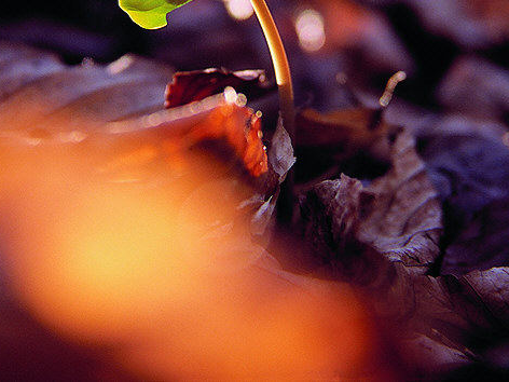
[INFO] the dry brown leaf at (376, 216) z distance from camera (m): 0.136
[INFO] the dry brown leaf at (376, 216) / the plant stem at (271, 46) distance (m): 0.036
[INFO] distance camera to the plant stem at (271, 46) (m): 0.125
